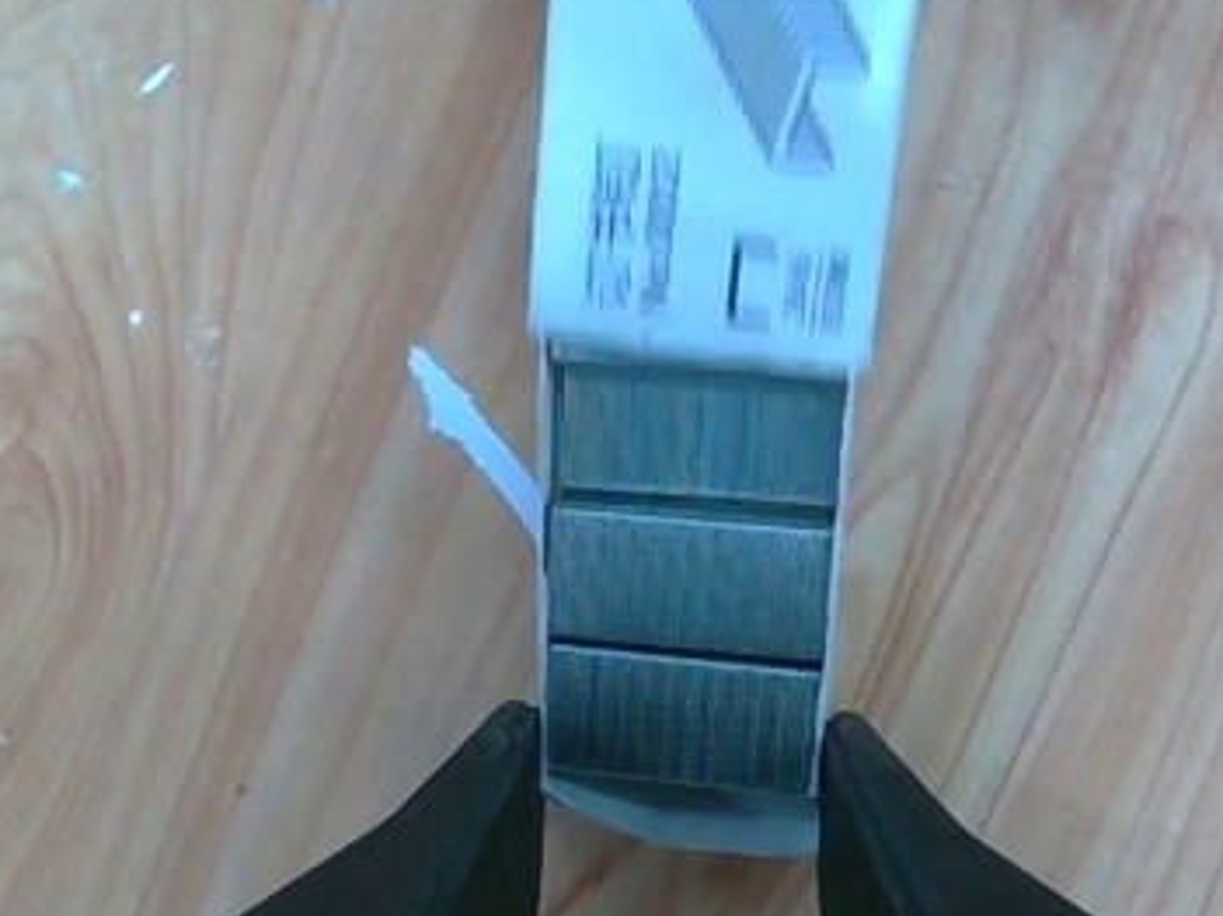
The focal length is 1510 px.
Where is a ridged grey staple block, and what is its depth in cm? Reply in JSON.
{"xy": [653, 715], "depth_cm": 14.0}
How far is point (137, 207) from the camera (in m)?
0.16
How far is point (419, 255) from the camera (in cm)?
15.5
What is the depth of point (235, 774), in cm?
16.0
